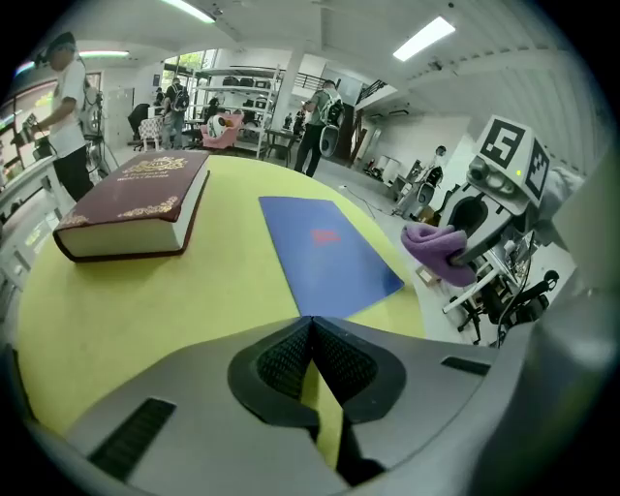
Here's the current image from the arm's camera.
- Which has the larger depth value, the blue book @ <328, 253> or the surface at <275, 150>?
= surface at <275, 150>
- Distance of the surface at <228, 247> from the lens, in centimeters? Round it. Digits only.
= 17
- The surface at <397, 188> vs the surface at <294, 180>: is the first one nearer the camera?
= No.
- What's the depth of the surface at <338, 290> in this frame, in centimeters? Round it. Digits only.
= 18
